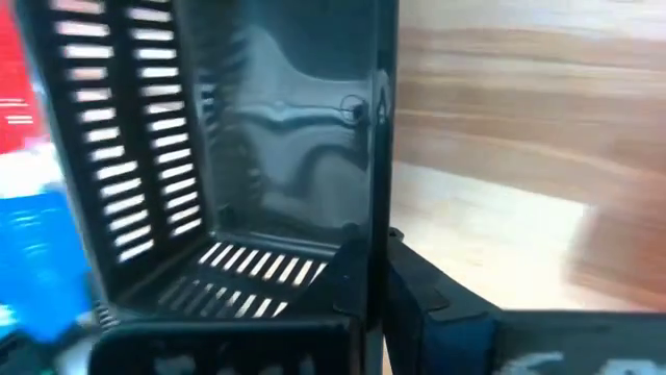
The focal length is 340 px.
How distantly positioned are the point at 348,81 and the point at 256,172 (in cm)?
6.4

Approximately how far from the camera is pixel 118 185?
13.7 cm

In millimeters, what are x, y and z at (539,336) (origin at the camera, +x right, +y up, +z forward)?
(21, -15, 35)

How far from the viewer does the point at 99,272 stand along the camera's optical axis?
0.423ft

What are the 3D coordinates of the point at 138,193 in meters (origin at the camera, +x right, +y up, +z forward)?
(-0.086, -0.002, 0.145)

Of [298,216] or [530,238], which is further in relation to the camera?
[298,216]

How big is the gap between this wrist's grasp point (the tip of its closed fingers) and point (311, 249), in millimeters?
63

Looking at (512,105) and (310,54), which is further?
(310,54)

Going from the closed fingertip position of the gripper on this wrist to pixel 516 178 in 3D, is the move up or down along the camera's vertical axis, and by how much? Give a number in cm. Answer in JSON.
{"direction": "up", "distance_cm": 2.2}

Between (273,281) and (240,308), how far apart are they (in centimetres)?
1.8

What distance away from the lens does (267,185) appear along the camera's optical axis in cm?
17.0

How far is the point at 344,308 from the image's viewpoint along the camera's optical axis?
60mm

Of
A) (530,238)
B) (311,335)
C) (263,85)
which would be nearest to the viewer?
(311,335)

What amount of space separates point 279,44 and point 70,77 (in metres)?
0.08

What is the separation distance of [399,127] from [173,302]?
12.1 centimetres

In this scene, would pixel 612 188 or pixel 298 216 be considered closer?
pixel 612 188

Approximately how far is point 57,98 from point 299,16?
96mm

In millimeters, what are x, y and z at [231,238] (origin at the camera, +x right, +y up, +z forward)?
(-55, -26, 176)

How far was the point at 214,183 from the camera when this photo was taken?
175 millimetres

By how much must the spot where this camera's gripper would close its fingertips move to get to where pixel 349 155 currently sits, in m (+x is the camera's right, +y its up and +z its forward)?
(-0.005, 0.033, 0.043)

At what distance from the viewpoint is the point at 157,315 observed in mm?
134

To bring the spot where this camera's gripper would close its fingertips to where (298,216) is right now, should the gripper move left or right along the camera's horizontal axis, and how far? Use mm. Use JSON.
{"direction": "left", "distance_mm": 30}

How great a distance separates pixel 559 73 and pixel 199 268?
0.17 m

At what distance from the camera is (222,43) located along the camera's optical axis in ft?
0.52

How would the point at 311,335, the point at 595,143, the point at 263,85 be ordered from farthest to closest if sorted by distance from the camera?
the point at 263,85, the point at 595,143, the point at 311,335

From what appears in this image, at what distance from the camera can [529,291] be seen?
0.14 metres

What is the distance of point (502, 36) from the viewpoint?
118 mm
